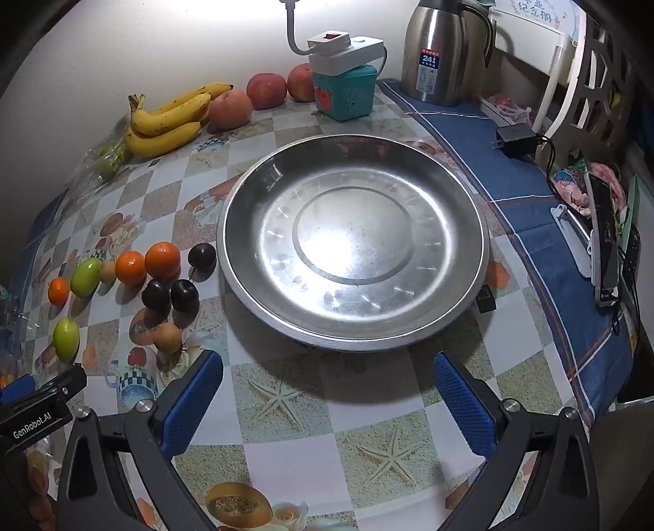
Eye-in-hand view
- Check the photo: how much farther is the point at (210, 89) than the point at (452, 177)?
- approximately 9.5cm
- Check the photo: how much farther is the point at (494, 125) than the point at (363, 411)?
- approximately 18.3cm
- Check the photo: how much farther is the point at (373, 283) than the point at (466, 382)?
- approximately 12.4cm
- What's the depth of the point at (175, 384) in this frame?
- approximately 7.6cm
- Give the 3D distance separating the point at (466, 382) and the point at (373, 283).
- approximately 12.9cm
